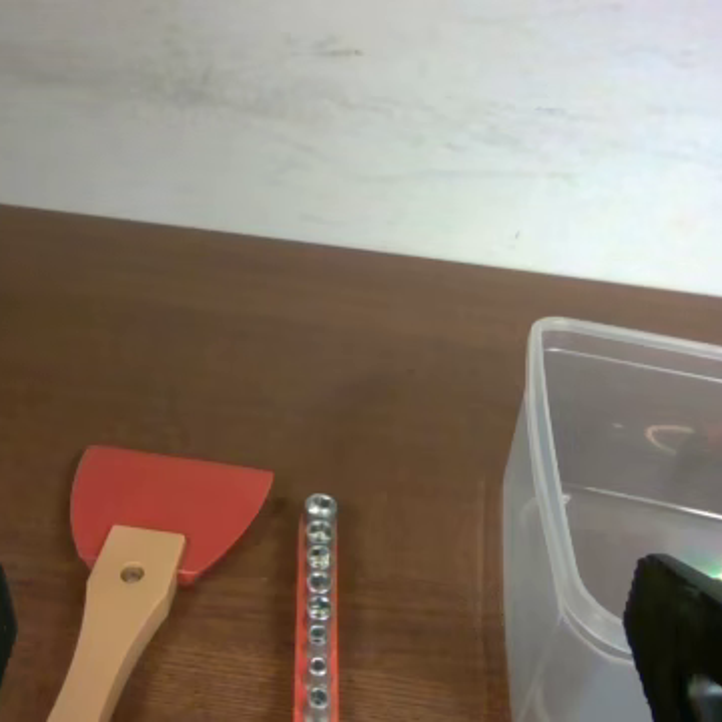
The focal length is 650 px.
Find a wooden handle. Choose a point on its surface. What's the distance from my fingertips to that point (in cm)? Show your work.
Where the fingertips would meet: pixel (317, 592), depth ≈ 9.5 cm
Wooden handle: pixel (137, 562), depth ≈ 27.7 cm
Ahead = object depth − fingertip depth = 27.7 − 9.5 = 18.2 cm
Right of the fingertips ≈ -7.9 cm
Down from the fingertips ≈ 5.1 cm
Straight-line distance = √(ahead² + right² + down²) = √(18.2² + (-7.9)² + 5.1²) = 20.5 cm
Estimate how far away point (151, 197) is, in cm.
61.2
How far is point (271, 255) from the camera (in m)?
0.590
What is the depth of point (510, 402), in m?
0.438
